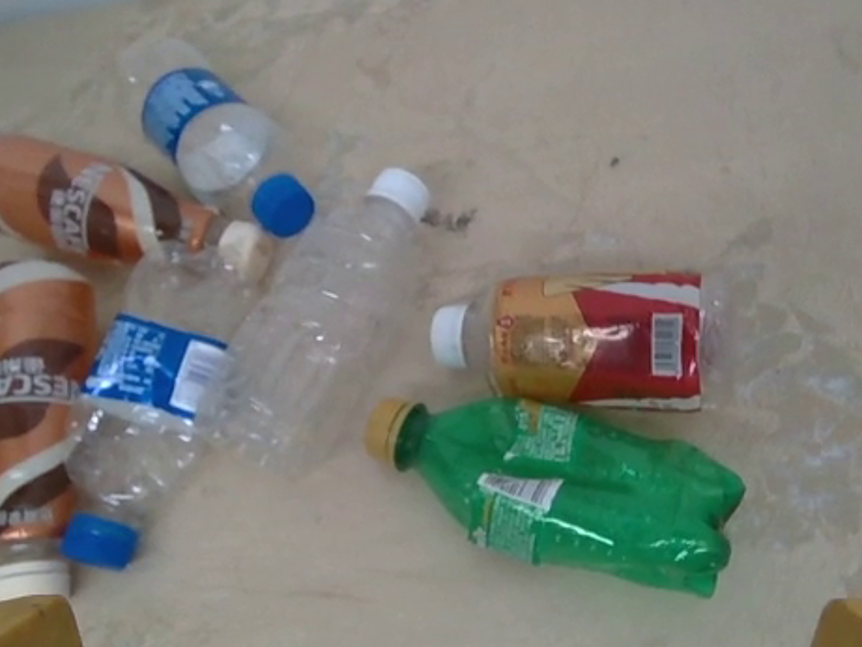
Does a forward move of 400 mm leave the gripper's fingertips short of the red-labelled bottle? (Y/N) N
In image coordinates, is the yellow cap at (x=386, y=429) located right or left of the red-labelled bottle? left
